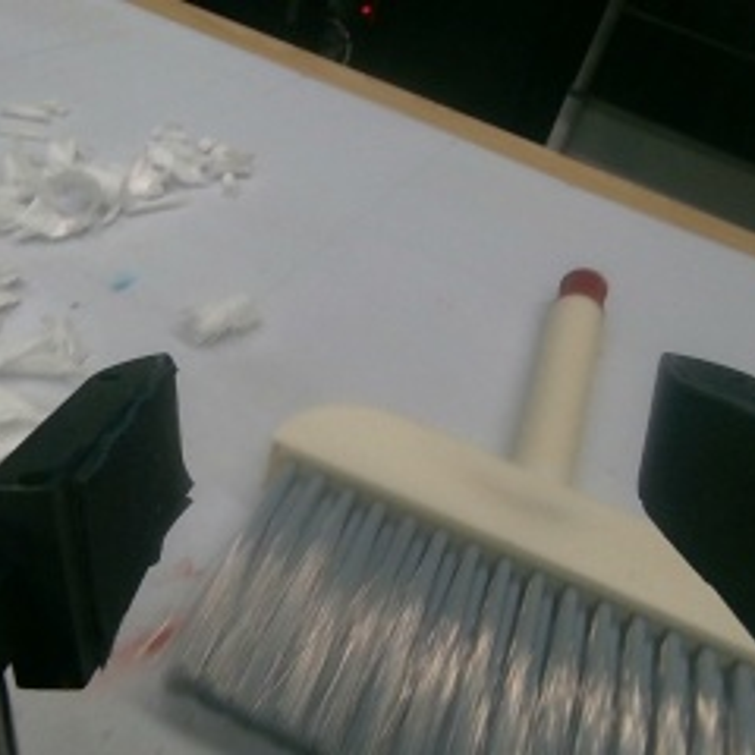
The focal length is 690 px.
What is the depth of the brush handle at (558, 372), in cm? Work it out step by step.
Physical span ≈ 2.2 cm
Edge pixels: (536, 367), (588, 379)
Span in the image = sqrt((588 - 536)^2 + (379 - 367)^2) = 53 px
Depth = focal length * physical span / span in the image = 690 * 2.2 / 53 = 28.6 cm
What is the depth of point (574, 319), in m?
0.304
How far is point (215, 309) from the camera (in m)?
0.276
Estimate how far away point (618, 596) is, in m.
0.194
